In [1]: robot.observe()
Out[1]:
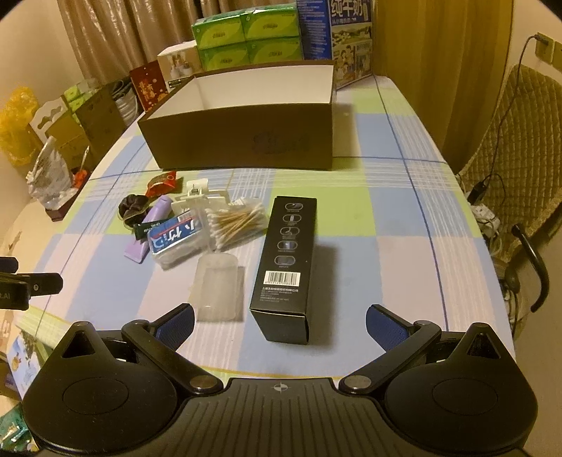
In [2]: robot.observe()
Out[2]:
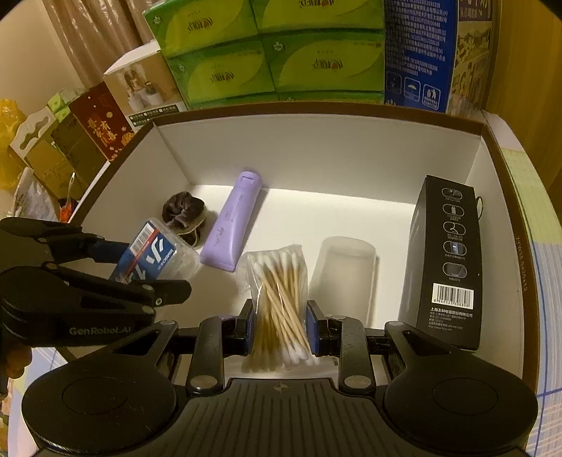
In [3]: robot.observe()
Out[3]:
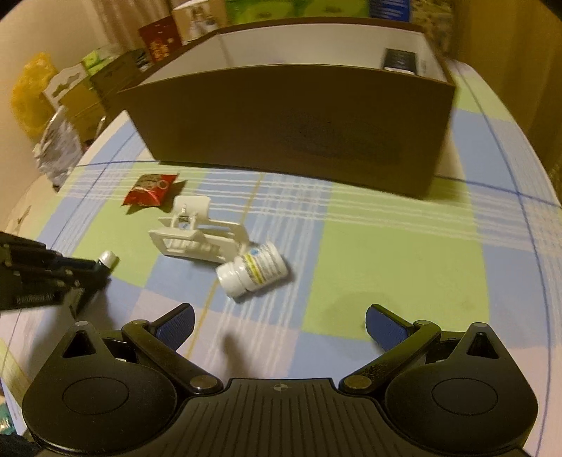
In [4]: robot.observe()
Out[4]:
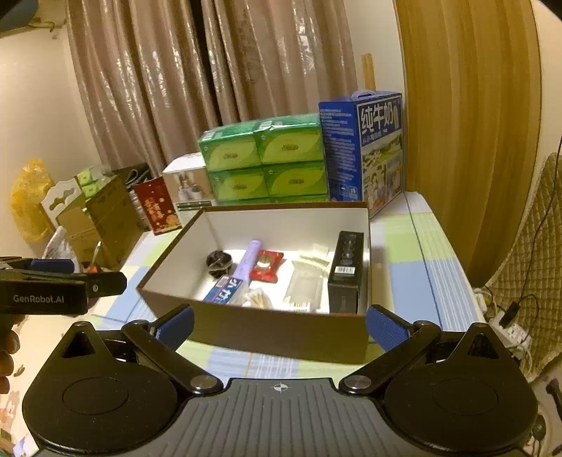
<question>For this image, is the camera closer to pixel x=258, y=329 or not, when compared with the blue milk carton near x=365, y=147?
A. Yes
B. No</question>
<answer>A</answer>
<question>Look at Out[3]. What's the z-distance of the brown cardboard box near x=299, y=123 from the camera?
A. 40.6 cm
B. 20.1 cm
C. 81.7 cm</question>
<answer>B</answer>
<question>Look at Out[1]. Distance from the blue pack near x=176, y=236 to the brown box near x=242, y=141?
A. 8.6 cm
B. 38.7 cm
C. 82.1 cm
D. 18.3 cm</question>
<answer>D</answer>
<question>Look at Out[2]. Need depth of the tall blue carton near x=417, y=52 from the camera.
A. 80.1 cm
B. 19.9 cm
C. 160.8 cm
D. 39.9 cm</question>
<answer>B</answer>
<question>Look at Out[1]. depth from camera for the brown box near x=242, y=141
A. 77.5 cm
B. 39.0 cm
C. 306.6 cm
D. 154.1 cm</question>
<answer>B</answer>
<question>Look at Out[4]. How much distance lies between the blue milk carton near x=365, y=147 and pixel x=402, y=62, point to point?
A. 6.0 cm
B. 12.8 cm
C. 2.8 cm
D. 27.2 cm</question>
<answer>D</answer>
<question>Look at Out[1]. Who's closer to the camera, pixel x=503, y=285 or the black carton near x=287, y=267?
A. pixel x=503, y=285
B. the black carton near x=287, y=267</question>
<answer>B</answer>
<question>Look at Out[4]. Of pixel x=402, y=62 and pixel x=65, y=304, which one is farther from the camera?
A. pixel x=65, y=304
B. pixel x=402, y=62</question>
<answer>B</answer>
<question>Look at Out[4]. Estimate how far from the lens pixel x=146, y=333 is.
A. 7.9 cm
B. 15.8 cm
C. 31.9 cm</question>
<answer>A</answer>
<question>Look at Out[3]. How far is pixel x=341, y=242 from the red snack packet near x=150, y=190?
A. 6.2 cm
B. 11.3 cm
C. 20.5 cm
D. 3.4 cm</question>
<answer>C</answer>
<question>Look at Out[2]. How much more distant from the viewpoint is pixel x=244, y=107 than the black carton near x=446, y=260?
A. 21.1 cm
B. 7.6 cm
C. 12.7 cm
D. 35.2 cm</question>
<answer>B</answer>
